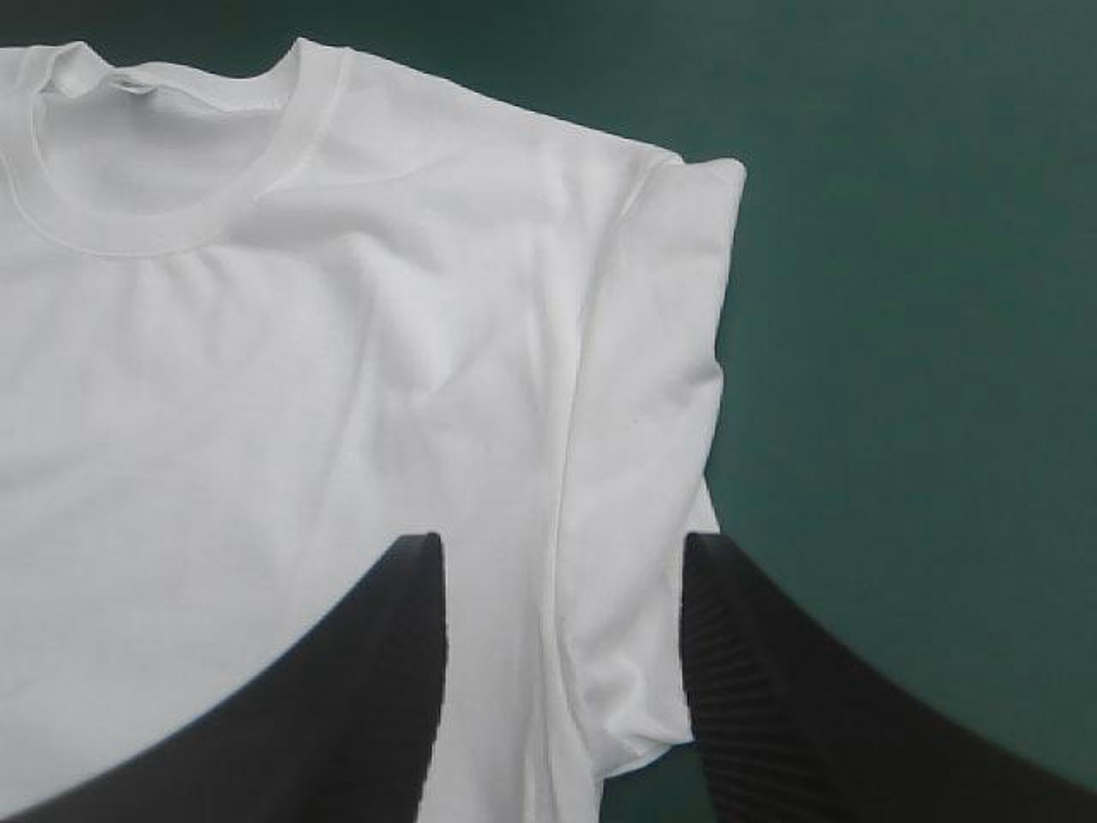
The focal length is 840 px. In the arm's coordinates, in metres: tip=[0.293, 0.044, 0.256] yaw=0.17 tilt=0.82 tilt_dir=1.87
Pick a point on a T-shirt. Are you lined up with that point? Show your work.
T-shirt: at (340, 300)
Spot straight below the gripper: (613, 696)
Error right in the picture ≈ -0.113 m
Error up in the picture ≈ 0.155 m
Picture right, in the arm's axes = (cos(yaw), sin(yaw)) = (cos(0.17), sin(0.17)) = (0.986, 0.169)
Picture up, in the arm's axes = (-sin(yaw), cos(yaw)) = (-0.169, 0.986)
Move = error right * picture right + error up * picture up = -0.113 * (0.986, 0.169) + 0.155 * (-0.169, 0.986) = (-0.138, 0.134) m
New position = tip + move = (0.293, 0.044) + (-0.138, 0.134) = (0.155, 0.178) m
Length of the move = sqrt((-0.138)^2 + 0.134^2) = 0.192 m
Lined up (within 0.02 m)? 0.192 >= 0.02, so no
